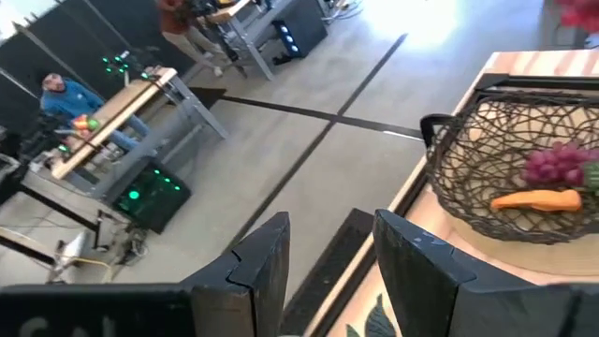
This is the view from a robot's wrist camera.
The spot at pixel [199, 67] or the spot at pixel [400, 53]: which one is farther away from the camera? the spot at pixel [199, 67]
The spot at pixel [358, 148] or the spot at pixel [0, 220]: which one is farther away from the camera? the spot at pixel [0, 220]
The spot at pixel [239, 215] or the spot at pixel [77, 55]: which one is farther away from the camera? the spot at pixel [77, 55]
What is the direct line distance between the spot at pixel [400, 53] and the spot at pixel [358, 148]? 1.09 m
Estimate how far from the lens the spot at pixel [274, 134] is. 2.71 m
